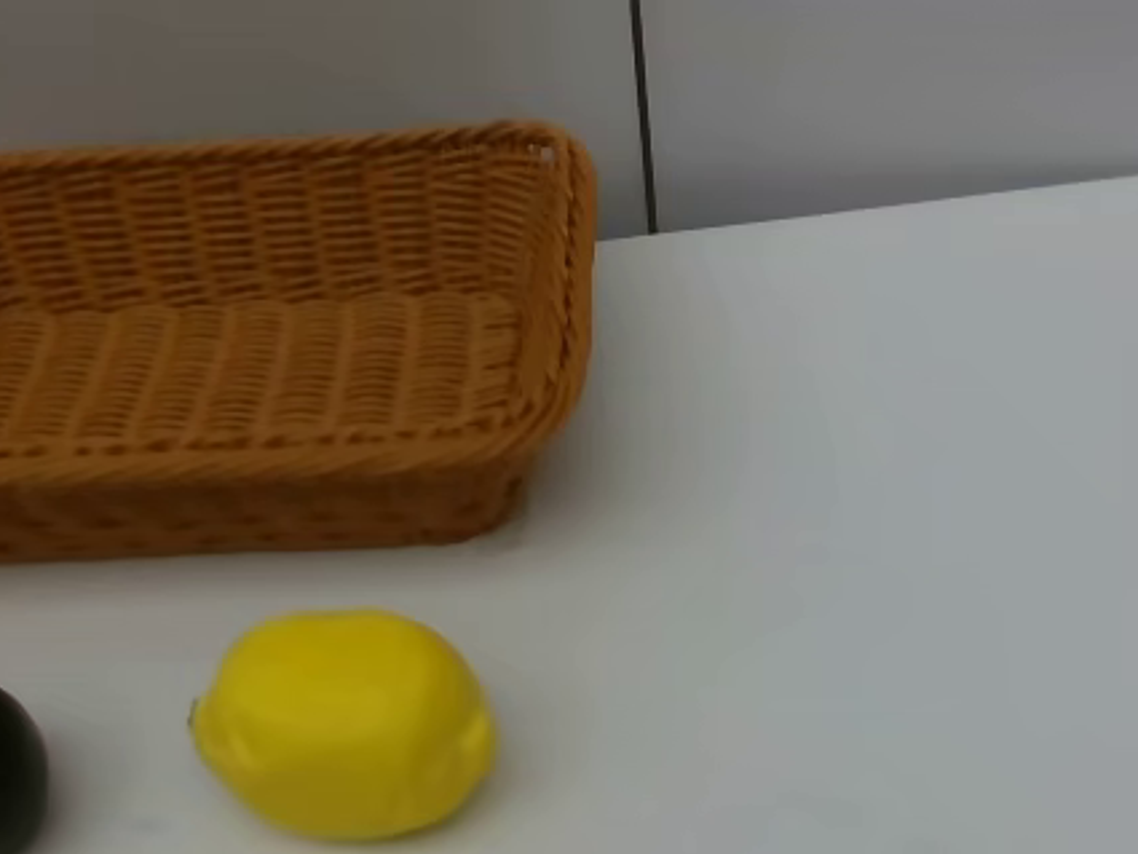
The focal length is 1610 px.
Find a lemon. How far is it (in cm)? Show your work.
Pixel: (344, 721)
Edges: (194, 725), (491, 725)
Apparent size = 491 - 194 = 297 px
Physical size ≈ 8.4 cm
Depth = focal length * physical size / apparent size = 1610 * 8.4 / 297 = 45.5 cm
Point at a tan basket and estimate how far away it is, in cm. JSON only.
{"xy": [306, 341], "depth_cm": 63.3}
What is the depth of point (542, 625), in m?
0.523
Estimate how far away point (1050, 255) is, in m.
0.633
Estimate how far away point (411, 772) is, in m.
0.442
